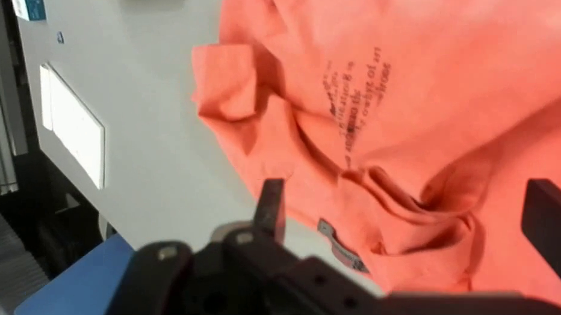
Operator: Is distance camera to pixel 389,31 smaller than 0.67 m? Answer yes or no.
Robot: yes
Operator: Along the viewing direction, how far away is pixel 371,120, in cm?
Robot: approx. 26.6 cm
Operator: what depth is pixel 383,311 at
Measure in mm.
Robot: approx. 82 mm
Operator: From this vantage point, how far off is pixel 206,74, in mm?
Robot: approx. 386 mm
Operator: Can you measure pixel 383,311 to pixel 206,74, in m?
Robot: approx. 0.331 m
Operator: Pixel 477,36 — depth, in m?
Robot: approx. 0.227 m
